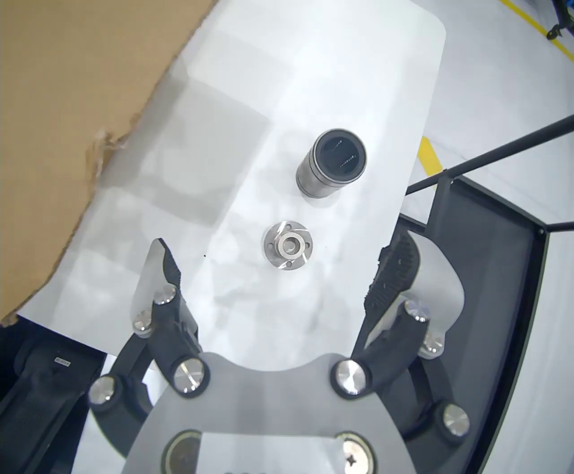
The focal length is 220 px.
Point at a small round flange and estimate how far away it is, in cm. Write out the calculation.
Position in the image: (287, 245)
Opposite edges: (262, 245), (312, 245)
Span in pixels = 312 - 262 = 50 px
True span ≈ 5.8 cm
Depth = focal length × true span / span in pixels = 220 × 5.8 / 50 = 25.5 cm
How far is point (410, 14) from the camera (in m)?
0.307
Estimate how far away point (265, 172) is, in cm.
25.3
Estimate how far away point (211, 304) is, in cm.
23.6
